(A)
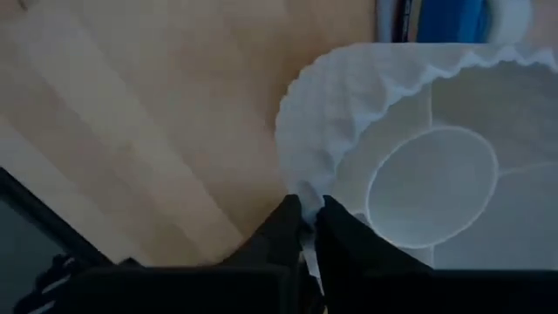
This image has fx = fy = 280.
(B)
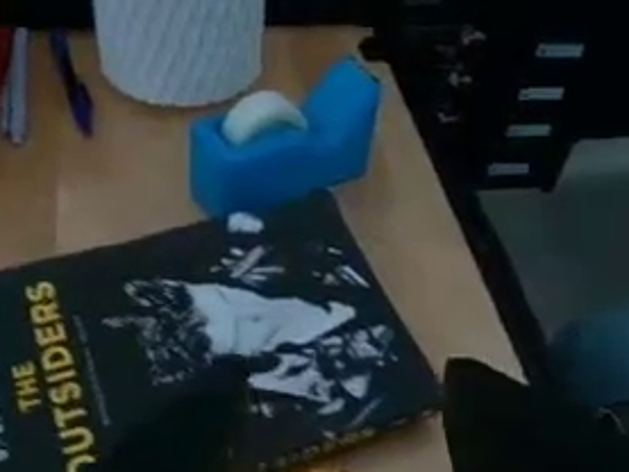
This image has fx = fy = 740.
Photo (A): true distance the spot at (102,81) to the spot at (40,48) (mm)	38
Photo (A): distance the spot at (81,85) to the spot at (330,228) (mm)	198
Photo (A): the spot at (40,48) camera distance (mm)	177
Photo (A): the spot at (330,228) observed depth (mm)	76
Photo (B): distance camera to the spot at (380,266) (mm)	426
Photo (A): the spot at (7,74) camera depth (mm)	179
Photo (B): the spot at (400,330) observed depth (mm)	365
